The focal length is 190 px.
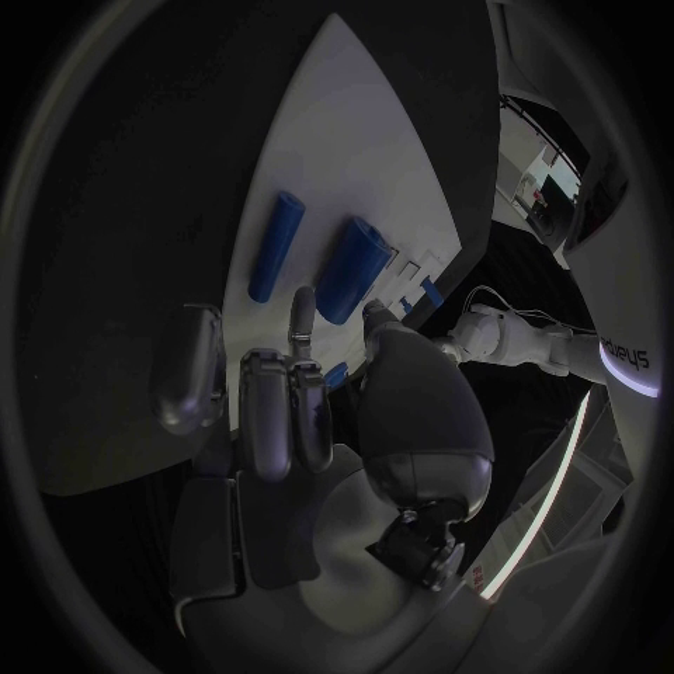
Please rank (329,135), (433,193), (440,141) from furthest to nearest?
(433,193)
(440,141)
(329,135)

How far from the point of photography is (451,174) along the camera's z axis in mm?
129

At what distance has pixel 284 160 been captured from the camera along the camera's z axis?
6.7 cm

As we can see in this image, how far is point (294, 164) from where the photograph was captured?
7.1cm

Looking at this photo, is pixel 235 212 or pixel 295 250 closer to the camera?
pixel 235 212

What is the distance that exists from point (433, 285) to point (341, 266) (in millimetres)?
209

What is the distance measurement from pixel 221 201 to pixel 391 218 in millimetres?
119

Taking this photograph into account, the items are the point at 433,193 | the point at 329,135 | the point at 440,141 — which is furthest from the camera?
the point at 433,193

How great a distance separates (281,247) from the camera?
8.4 centimetres

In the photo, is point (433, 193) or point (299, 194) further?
point (433, 193)

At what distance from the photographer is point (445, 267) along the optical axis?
32.8cm

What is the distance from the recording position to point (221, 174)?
0.195ft

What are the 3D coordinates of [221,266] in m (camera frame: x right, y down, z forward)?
(-0.059, -0.030, 0.090)

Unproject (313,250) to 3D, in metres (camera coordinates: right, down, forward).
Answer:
(-0.011, -0.044, 0.117)

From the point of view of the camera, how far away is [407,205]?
5.20 inches

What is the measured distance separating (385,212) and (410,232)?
0.053 m

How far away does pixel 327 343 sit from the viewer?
24.2 cm

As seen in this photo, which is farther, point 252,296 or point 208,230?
point 252,296

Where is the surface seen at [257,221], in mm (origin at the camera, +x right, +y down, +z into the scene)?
(-35, -45, 81)

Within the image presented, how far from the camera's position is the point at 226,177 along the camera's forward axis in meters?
0.062

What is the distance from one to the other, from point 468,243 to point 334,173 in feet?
1.212

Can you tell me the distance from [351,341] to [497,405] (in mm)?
1012

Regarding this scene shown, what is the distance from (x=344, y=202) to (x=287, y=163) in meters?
0.043
